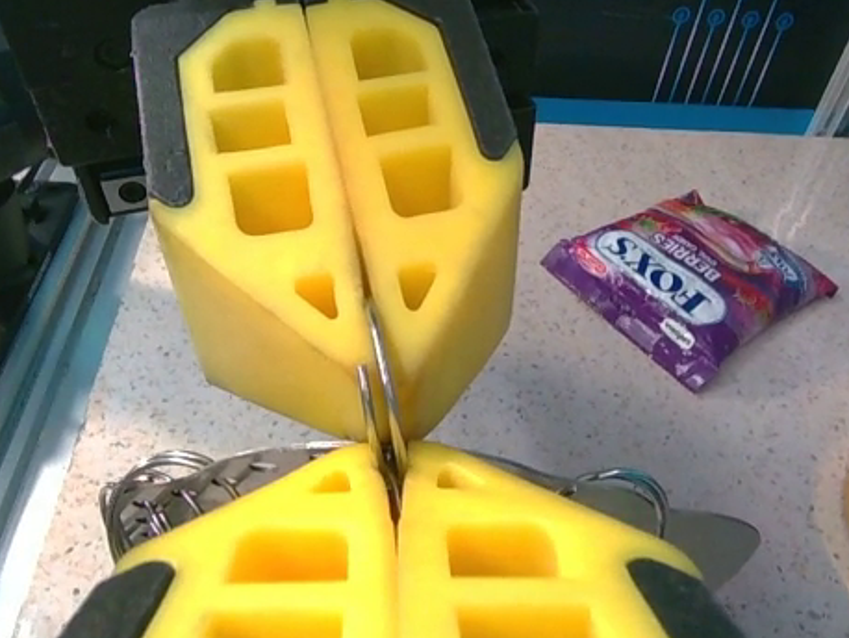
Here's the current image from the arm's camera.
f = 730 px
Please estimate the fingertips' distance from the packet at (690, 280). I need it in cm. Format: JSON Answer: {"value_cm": 43.1}
